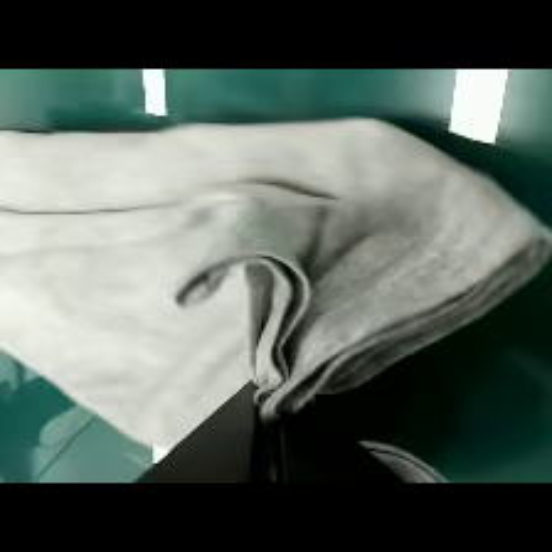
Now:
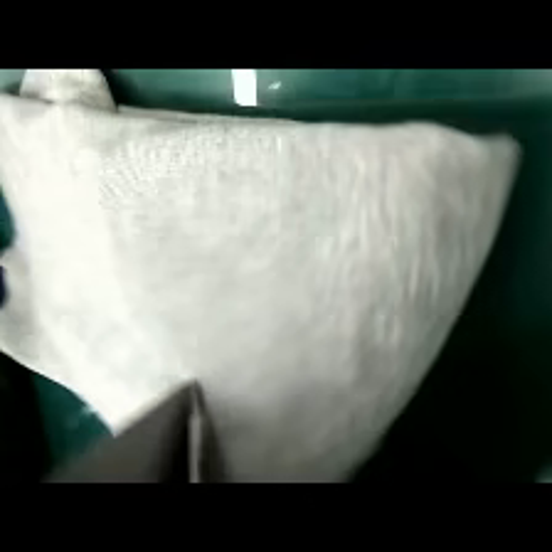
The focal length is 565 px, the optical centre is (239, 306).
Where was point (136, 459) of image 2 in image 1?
on the gripper
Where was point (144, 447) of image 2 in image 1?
on the gripper
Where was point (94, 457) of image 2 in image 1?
on the gripper
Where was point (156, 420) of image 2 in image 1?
on the gripper
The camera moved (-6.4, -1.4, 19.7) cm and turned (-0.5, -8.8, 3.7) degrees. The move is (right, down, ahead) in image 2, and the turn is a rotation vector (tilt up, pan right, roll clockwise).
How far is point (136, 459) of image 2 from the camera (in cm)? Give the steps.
Match in image 1: it moves with the camera, so can't triangulate
Depth: about 11.5 cm
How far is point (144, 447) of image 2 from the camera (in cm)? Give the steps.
Match in image 1: it moves with the camera, so can't triangulate
Depth: about 12.0 cm
